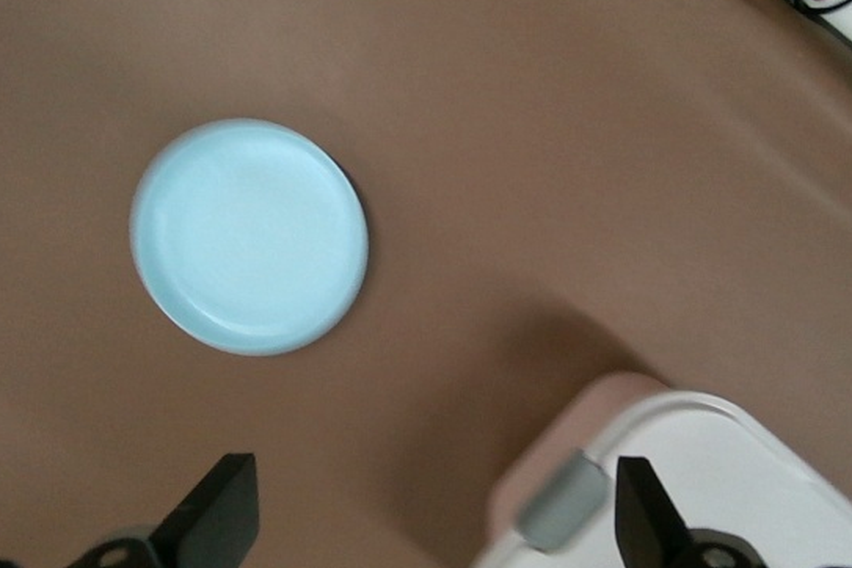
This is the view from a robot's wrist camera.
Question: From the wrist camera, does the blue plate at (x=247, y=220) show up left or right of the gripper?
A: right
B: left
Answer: B

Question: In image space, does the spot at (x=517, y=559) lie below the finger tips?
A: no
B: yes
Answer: B

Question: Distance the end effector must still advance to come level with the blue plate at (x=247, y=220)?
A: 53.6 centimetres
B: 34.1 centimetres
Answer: B

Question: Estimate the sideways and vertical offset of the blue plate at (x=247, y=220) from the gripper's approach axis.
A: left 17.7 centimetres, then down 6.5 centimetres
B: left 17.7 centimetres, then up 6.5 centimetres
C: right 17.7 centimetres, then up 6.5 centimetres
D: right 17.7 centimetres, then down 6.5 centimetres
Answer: B

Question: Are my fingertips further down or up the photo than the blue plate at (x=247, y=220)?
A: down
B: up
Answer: A

